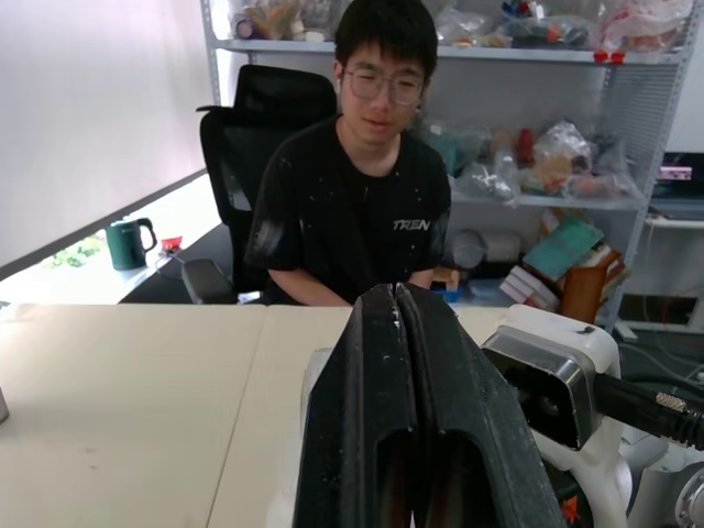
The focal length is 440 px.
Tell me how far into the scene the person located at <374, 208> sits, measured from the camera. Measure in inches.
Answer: 34.5in
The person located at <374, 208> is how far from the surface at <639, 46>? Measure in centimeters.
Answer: 110.7cm
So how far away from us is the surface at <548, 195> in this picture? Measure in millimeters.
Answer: 1539mm
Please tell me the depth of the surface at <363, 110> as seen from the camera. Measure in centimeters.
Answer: 75.2cm
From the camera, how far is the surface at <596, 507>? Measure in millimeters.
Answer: 169mm
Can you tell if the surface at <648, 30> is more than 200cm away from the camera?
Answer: No
